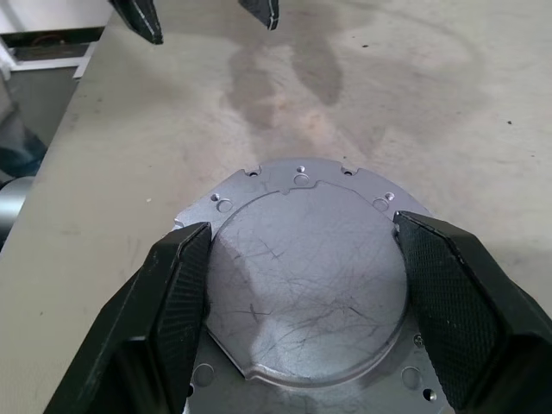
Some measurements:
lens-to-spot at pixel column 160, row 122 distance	18cm
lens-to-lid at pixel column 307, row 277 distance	9cm
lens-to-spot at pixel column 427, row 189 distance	14cm
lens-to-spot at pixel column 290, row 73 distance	19cm
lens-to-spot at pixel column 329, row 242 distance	10cm
